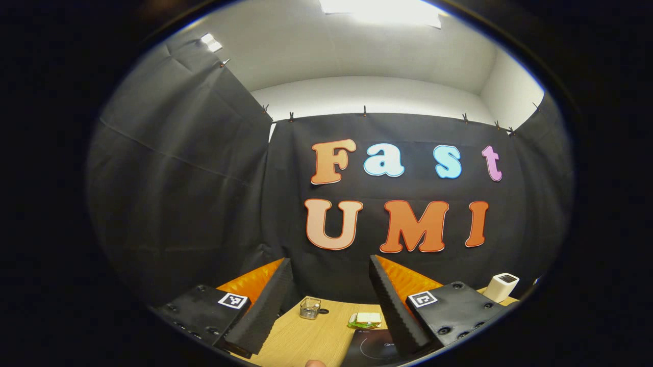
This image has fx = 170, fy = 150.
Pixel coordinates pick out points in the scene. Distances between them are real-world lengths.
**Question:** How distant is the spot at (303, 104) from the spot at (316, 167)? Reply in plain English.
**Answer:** The spot at (316, 167) and the spot at (303, 104) sit about 161.5 cm from each other.

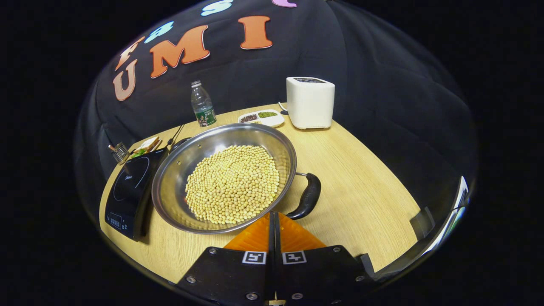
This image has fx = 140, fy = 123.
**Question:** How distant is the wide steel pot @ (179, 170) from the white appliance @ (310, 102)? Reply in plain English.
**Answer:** The white appliance @ (310, 102) and the wide steel pot @ (179, 170) sit about 37.9 cm from each other.

